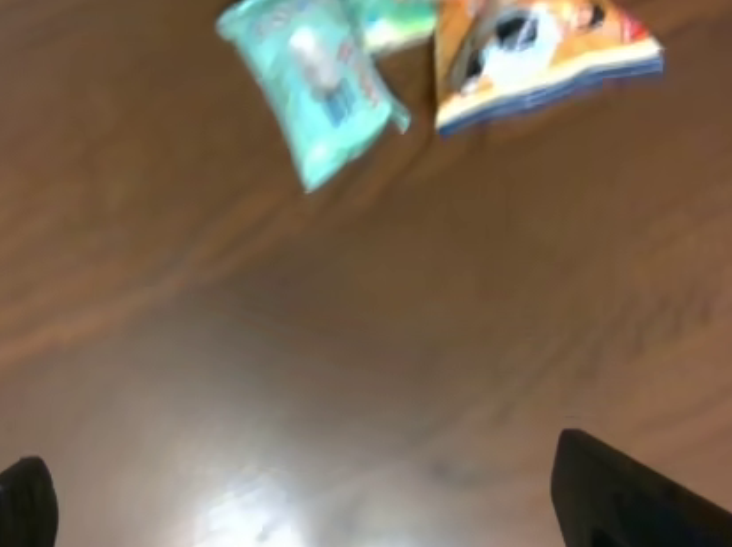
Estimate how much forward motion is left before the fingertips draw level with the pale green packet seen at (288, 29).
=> The approach-axis offset between the TCP and the pale green packet seen at (288, 29) is 12.4 in.
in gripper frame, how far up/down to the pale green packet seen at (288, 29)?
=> In the gripper's own frame, the vertical correction needed to align with the pale green packet seen at (288, 29) is 2.6 in up.
